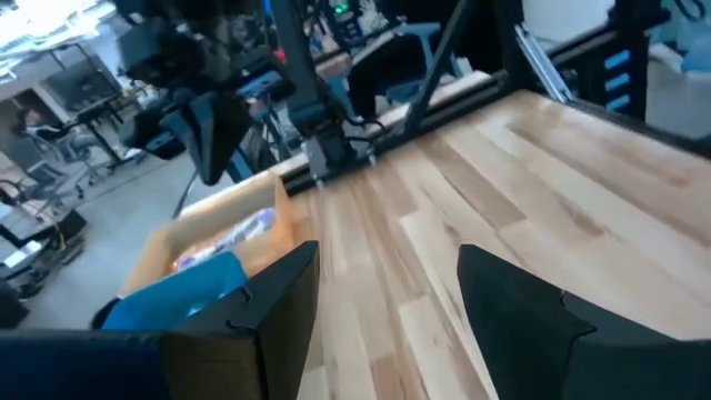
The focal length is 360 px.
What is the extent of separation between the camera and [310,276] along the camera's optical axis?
3.58 inches

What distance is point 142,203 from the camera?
393.3 cm

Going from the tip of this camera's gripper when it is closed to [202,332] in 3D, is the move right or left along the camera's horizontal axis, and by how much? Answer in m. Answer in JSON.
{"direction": "left", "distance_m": 0.035}

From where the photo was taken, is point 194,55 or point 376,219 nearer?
point 194,55

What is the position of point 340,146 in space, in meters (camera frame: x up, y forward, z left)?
(0.105, 0.664, 0.032)

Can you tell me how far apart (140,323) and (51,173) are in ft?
18.428

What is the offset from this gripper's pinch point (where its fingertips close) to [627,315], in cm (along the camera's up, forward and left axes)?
(-7.1, 17.8, -20.8)

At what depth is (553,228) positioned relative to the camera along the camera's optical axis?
387 mm

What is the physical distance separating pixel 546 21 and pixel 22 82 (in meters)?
5.896

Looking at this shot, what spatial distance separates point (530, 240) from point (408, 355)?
0.180m

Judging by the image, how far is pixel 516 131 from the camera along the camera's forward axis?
1.860 feet

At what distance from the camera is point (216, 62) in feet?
1.140

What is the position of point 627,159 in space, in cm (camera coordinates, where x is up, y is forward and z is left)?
(5.2, 42.5, -32.1)

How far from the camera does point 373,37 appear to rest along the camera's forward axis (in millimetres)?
1818

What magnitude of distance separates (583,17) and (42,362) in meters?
3.765

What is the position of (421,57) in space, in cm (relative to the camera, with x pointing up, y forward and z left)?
(77.8, 191.1, -34.1)

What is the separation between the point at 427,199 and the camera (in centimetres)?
51.8

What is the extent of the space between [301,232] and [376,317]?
23.7cm

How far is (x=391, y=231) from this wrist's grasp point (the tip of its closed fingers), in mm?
386

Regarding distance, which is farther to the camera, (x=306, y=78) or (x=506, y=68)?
(x=506, y=68)

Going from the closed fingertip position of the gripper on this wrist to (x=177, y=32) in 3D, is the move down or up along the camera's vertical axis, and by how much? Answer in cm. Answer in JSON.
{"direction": "up", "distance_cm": 16.9}

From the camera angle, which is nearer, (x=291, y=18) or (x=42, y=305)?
(x=291, y=18)

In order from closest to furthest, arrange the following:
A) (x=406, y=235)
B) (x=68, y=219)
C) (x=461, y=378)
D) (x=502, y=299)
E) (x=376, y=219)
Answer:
(x=502, y=299) → (x=461, y=378) → (x=406, y=235) → (x=376, y=219) → (x=68, y=219)

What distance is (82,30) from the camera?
14.814 ft

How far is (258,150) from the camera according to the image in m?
2.164

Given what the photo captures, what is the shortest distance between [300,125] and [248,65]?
0.305m

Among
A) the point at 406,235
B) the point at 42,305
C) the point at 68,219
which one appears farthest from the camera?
the point at 68,219
